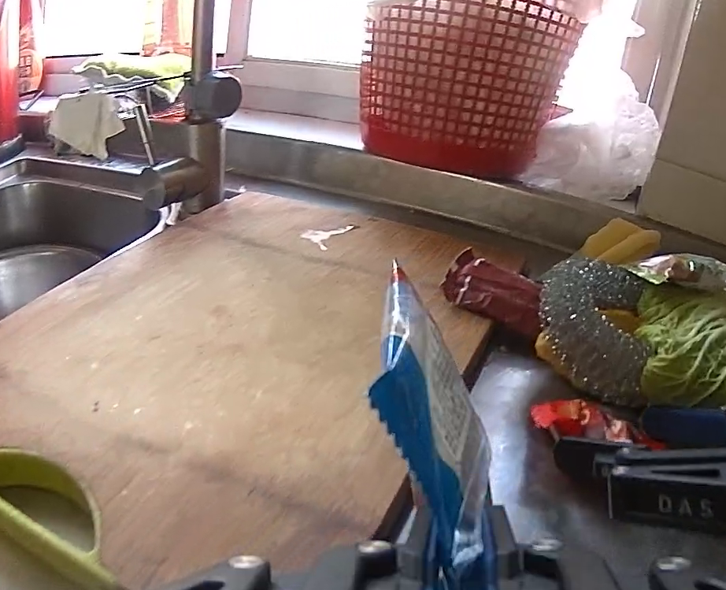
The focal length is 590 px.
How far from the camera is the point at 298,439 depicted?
0.814ft

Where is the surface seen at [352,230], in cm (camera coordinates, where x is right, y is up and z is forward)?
(-0.9, 5.2, 47.8)

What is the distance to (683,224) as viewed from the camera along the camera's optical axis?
475 millimetres

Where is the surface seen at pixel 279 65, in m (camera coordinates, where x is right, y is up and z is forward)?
(-0.117, 0.301, 0.728)

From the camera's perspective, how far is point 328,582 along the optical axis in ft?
0.28

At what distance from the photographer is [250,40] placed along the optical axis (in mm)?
740

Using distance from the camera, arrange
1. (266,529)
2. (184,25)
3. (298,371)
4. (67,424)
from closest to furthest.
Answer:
1. (266,529)
2. (67,424)
3. (298,371)
4. (184,25)

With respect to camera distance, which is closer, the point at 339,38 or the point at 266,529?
the point at 266,529

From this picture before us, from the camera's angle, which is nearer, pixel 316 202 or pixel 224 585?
pixel 224 585

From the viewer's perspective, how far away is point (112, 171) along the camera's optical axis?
0.65 metres

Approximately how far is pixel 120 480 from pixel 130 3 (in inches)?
34.78

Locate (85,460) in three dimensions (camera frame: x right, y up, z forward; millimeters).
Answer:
(-121, -65, 224)

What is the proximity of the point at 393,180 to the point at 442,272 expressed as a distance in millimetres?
174

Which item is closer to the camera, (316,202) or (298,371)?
(298,371)

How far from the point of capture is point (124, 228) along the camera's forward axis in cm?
63.7

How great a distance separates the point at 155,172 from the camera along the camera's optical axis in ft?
1.59

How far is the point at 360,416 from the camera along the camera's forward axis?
26.6cm

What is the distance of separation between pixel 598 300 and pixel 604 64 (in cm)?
33.5

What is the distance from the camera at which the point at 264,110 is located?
0.75m

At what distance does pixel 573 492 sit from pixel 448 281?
6.52 inches

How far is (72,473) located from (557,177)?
0.45m

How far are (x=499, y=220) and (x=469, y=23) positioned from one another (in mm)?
186

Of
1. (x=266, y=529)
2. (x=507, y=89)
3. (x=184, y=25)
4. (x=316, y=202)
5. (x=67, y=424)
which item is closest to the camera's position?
(x=266, y=529)
